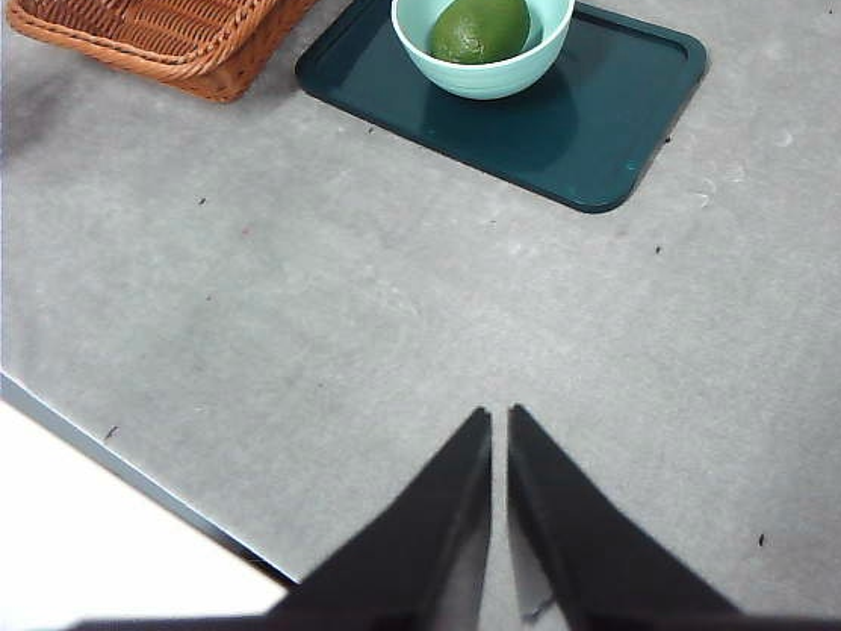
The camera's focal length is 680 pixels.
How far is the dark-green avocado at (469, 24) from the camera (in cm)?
45.6
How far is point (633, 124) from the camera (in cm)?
45.4
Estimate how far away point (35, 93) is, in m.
0.528
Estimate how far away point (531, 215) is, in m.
0.430
